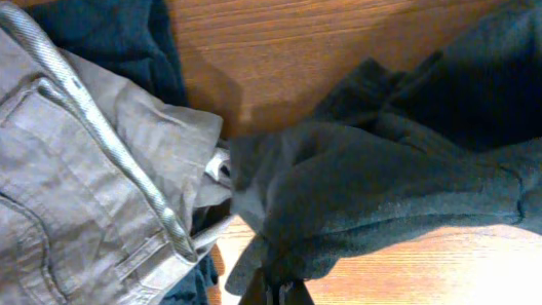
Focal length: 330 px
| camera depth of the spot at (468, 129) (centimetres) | 22.0 |
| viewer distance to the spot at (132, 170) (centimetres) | 26.1 |
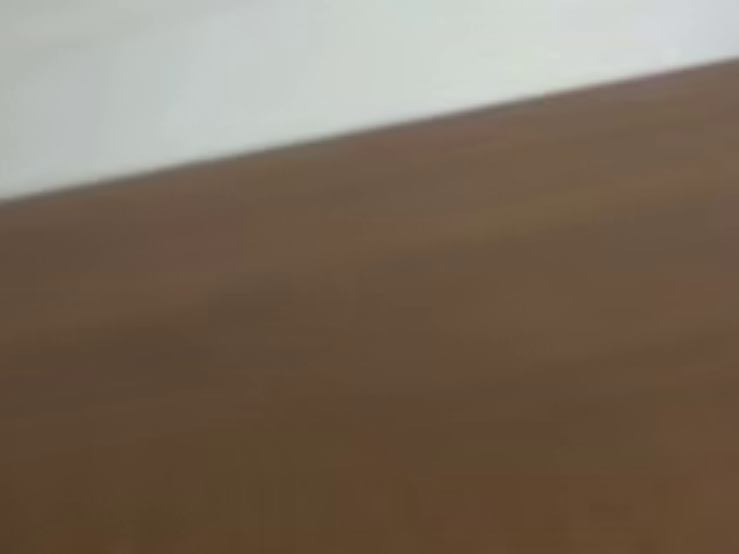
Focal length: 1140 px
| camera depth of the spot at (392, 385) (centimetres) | 44.6 |
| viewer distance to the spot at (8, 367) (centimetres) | 46.4 |
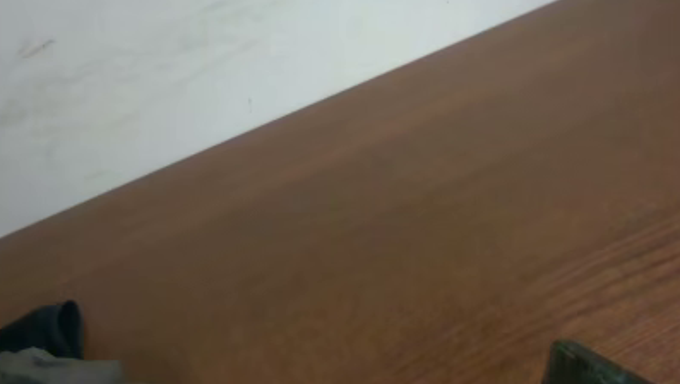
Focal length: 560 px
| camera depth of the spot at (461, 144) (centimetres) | 49.1 |
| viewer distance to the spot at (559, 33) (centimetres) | 63.9 |
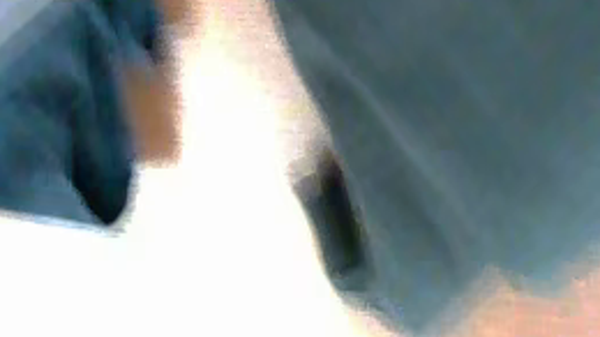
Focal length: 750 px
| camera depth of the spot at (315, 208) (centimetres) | 21.2 |
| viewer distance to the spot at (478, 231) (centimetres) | 18.0 |
